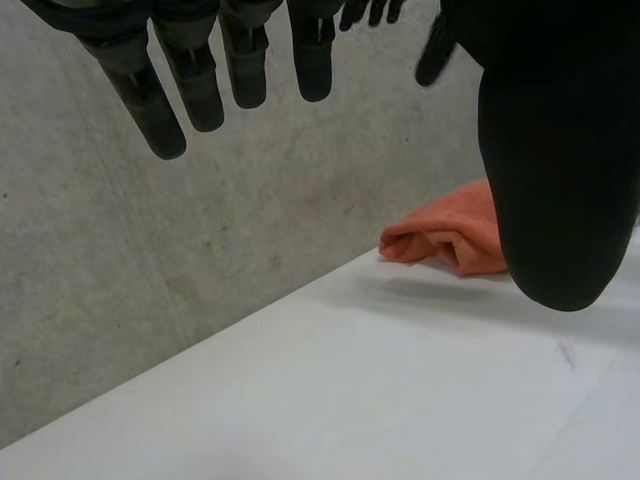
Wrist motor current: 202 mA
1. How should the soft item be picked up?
Pinch a raised fold and lift gently
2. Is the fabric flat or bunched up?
Bunched up
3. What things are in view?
An orange cloth on a white surface, a grey wall, and black robot fingers.
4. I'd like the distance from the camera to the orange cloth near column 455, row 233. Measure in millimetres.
Approx. 625mm
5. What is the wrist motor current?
The wrist motor current is 202 mA.
